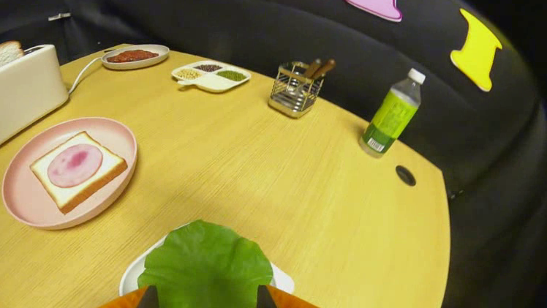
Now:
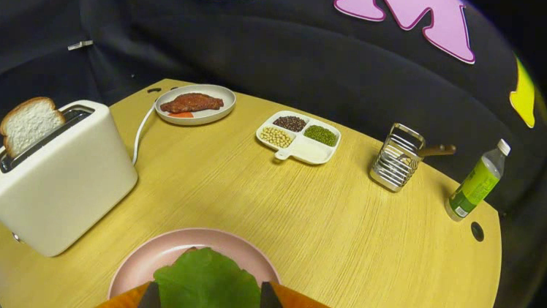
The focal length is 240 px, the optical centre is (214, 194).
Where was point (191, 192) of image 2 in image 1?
[104, 108]
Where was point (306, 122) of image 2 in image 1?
[222, 68]
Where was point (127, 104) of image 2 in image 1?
[84, 60]
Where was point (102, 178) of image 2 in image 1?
[40, 93]
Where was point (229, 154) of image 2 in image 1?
[144, 87]
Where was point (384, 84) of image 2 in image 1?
[303, 39]
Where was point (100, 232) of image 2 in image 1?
[30, 135]
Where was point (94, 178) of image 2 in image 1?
[34, 92]
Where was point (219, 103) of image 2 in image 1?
[154, 55]
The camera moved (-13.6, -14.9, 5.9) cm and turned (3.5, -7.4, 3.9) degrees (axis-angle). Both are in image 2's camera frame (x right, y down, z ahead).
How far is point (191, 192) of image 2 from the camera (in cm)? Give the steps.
Match in image 1: (104, 108)
Lens distortion: too large to triangulate
Estimated depth ≈ 38.1 cm
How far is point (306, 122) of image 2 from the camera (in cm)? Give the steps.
Match in image 1: (222, 68)
Lens distortion: too large to triangulate
Estimated depth ≈ 47.8 cm
